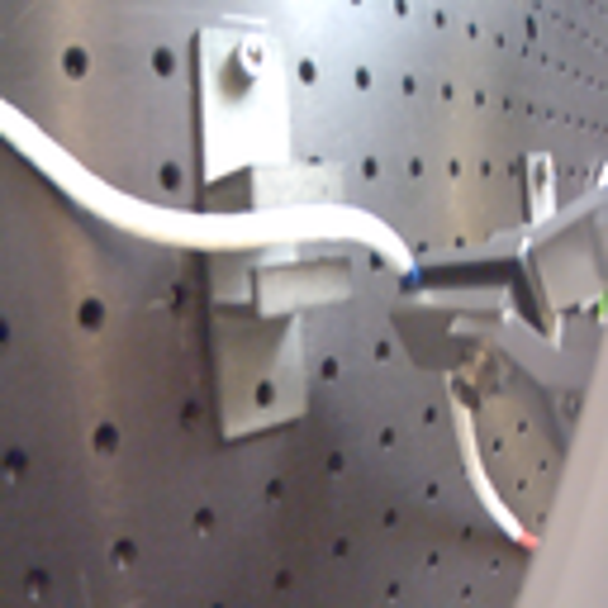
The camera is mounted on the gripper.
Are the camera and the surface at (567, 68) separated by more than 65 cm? Nope
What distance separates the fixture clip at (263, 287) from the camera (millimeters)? The depth is 112 mm.
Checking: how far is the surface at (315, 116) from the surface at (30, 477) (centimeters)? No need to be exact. About 11 cm.
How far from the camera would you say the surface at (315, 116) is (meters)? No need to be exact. Maybe 0.16 m.
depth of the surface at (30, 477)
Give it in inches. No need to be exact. Roughly 4 in.
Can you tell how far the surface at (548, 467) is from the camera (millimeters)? Depth: 258 mm.
